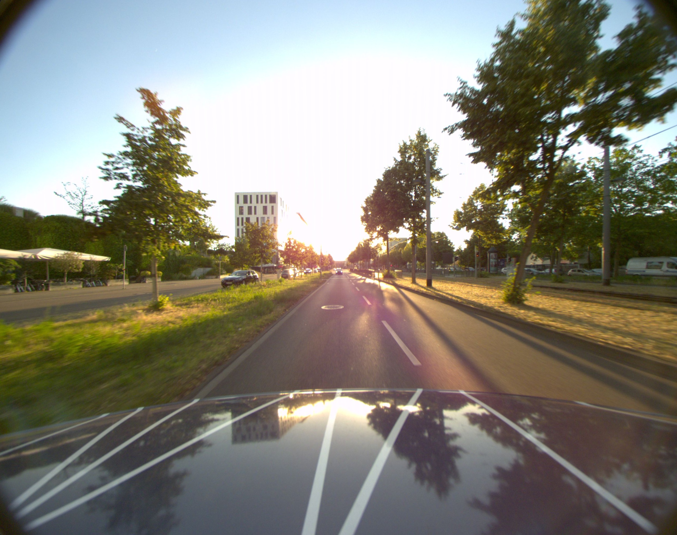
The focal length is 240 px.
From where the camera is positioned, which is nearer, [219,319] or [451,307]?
[219,319]

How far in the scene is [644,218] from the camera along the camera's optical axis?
25.3 metres

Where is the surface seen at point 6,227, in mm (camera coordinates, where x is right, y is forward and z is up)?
(-30790, 21987, 3958)

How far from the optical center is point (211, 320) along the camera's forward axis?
672 centimetres

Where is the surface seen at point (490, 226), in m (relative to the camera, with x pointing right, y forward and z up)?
(16.72, 26.30, 4.83)

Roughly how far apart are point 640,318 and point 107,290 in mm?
27882

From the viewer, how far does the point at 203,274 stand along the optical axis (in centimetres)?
3602

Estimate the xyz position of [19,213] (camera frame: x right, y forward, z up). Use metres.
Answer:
(-31.56, 23.42, 5.56)

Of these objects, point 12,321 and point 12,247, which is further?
point 12,247

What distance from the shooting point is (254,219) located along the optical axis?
73.8 m

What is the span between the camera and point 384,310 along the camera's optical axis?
8.85m

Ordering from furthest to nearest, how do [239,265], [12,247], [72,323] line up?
[239,265], [12,247], [72,323]

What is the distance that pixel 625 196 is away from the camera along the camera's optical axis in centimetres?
2505

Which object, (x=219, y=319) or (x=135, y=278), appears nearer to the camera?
(x=219, y=319)

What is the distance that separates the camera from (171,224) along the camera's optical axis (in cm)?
747

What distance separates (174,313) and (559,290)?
20.1m

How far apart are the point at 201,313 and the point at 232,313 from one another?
1124 mm

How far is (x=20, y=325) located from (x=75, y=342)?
15.3ft

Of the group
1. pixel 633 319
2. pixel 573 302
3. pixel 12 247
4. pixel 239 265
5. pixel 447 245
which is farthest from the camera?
pixel 447 245

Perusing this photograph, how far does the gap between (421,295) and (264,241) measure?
37.3 feet

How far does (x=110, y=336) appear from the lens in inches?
208

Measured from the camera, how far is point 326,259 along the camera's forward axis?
79.4 metres

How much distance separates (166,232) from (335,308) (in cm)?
624
